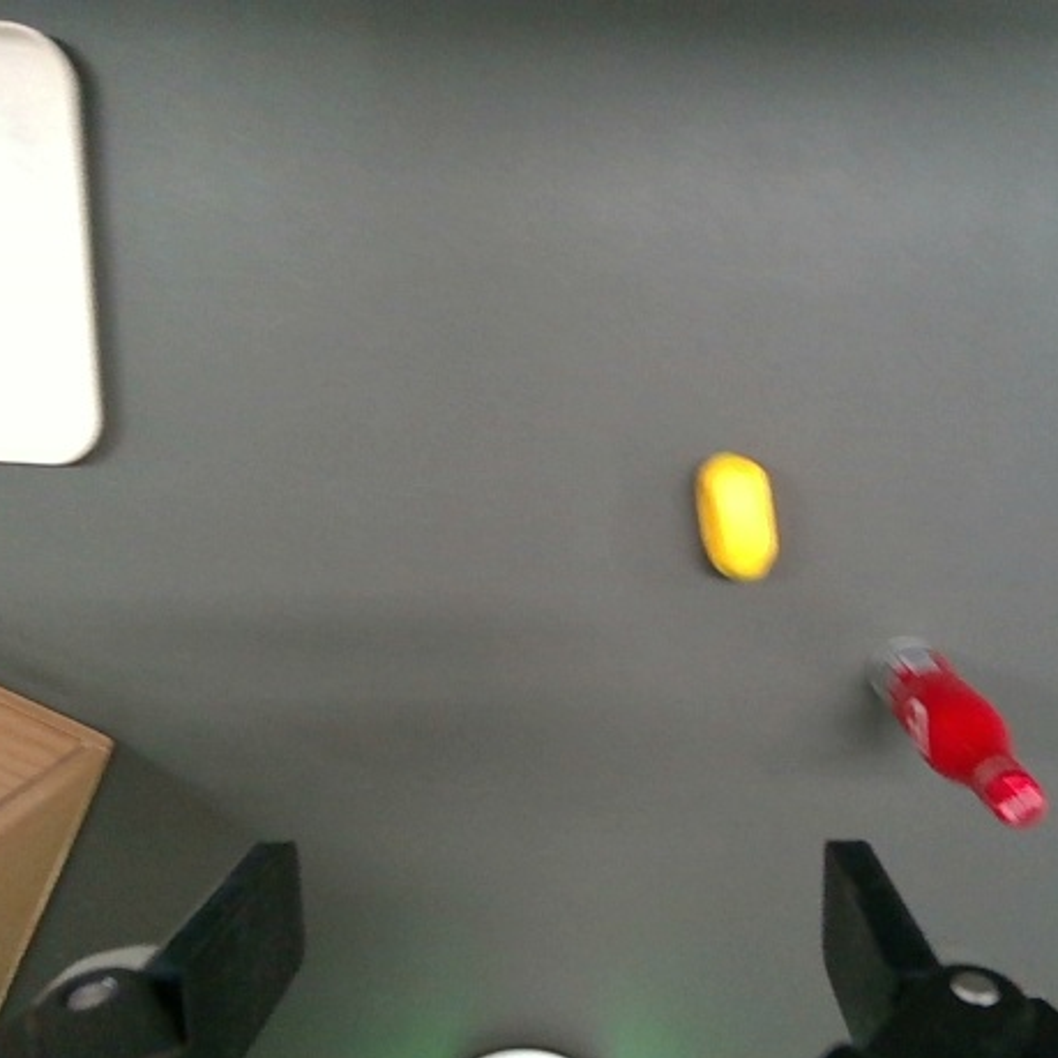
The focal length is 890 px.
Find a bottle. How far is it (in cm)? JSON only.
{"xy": [957, 731], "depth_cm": 50.4}
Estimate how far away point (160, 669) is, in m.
0.631
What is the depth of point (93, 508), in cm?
60.4
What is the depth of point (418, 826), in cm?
65.8
